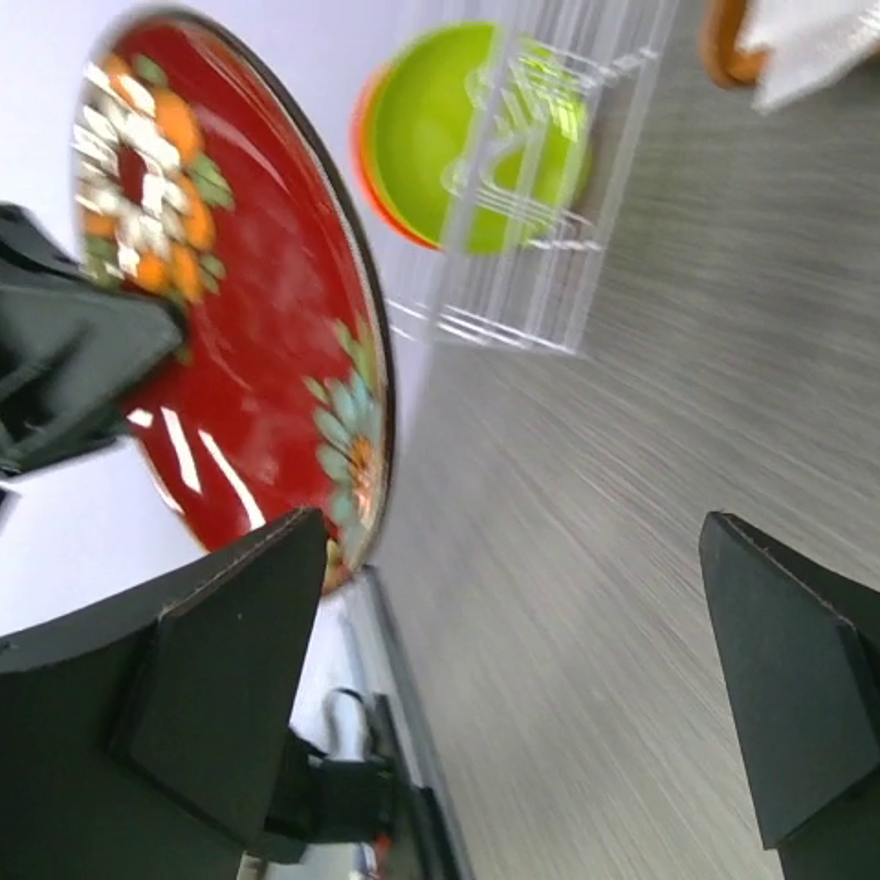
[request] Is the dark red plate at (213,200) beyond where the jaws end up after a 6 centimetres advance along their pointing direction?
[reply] Yep
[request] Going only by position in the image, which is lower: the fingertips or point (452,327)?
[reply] The fingertips
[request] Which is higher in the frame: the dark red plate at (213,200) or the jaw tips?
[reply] The dark red plate at (213,200)
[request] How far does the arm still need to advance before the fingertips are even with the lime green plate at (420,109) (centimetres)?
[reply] Around 39.8 centimetres
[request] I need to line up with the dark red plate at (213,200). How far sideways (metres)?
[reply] 0.081 metres to the left
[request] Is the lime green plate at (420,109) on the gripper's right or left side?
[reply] Left
